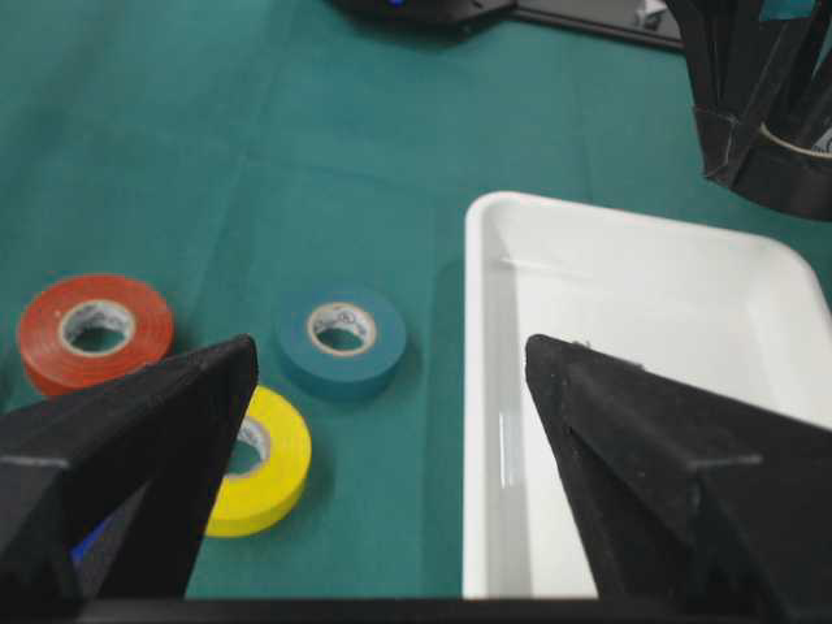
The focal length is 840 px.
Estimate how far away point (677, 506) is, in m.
0.09
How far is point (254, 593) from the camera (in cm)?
36.5
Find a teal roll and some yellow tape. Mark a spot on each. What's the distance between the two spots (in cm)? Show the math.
Teal roll: pixel (351, 369), depth ≈ 43.2 cm
Yellow tape: pixel (252, 499), depth ≈ 37.4 cm
Difference across the image ≈ 6.8 cm
Depth difference = 43.2 - 37.4 = 5.8 cm
Total distance = √(difference across the image² + depth difference²) = √(6.8² + 5.8²) = 8.9 cm
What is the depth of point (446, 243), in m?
0.53
